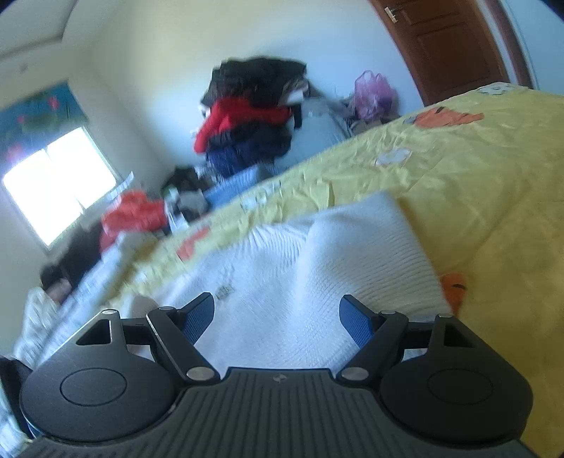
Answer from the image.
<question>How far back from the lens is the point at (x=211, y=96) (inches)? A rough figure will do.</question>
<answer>63</answer>
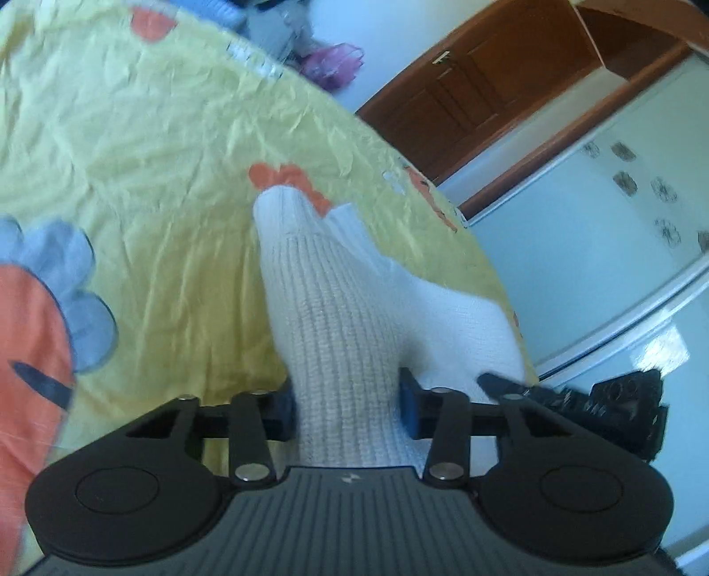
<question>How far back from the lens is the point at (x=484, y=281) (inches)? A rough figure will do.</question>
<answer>22</answer>
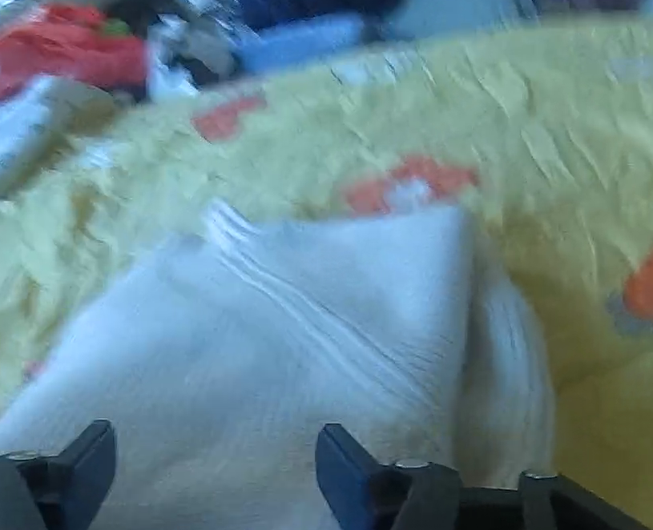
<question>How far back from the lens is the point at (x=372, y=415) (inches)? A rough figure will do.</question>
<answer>7</answer>
